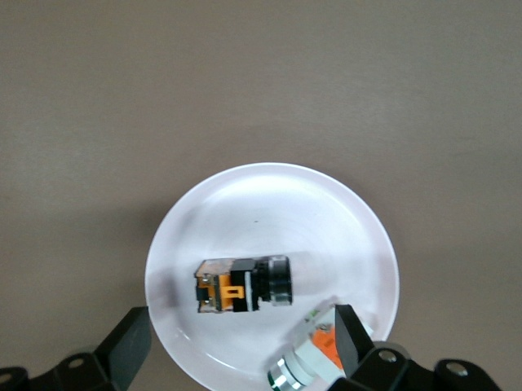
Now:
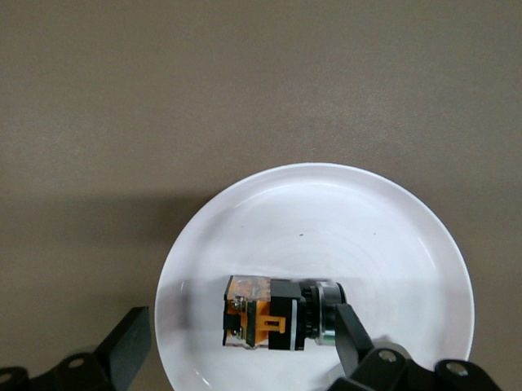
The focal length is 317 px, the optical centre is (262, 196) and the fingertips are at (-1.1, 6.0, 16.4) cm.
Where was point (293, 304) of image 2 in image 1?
[246, 275]
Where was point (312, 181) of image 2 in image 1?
[259, 177]
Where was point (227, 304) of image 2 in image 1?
[199, 280]
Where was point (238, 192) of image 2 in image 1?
[201, 192]
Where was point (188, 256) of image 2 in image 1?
[168, 248]
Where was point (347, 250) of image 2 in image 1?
[295, 230]
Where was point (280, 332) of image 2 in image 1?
[239, 298]
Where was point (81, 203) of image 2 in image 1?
[81, 215]
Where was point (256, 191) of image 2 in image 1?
[215, 190]
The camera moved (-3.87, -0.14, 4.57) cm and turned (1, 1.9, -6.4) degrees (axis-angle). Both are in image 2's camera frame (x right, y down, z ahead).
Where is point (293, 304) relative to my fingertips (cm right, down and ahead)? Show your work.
In image 1: (246, 275)
Lens distortion: small
Corrected for the turn = (246, 275) rotated by (-1, -1.9, 6.4) degrees = (226, 278)
Disparity in x = 226 − 293 = -67 px
Pixels from centre = 226 − 262 = -36 px
Depth = (focal length × move right − pixels from centre × move ahead) / disparity = (317 × (-3.87) − (-36) × 4.57) / (-67) = (-1226.79 − (-164.52)) / (-67) = -1062.27 / (-67) = 15.9 cm
Right of the camera = (x − centre x) × depth / focal length = (293 − 262) × 15.9 / 317 = 1.6 cm
Down from the camera = (y − centre y) × depth / focal length = (304 − 196) × 15.9 / 317 = 5.4 cm
Offset = (right, down, depth) − fingertips = (1.6, 5.4, 15.9) − (-1.1, 6.0, 16.4) = (2.7, -0.6, -0.5) cm
If I closed now, would that point be between the fingertips? maybe
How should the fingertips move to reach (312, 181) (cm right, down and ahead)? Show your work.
In image 1: (259, 177)
Lens distortion: small
Corrected for the turn = (259, 177) rotated by (-1, -1.9, 6.4) degrees = (250, 182)
Disparity in x = 250 − 312 = -62 px
Pixels from centre = 250 − 262 = -12 px
Depth = (focal length × move right − pixels from centre × move ahead) / disparity = (317 × (-3.87) − (-12) × 4.57) / (-62) = (-1226.79 − (-54.84)) / (-62) = -1171.95 / (-62) = 18.9 cm
Right of the camera = (x − centre x) × depth / focal length = (312 − 262) × 18.9 / 317 = 3.0 cm
Down from the camera = (y − centre y) × depth / focal length = (181 − 196) × 18.9 / 317 = -0.9 cm
Offset = (right, down, depth) − fingertips = (3.0, -0.9, 18.9) − (-1.1, 6.0, 16.4) = (4.1, -6.9, 2.5) cm
If I closed now, would that point be between the fingertips? no
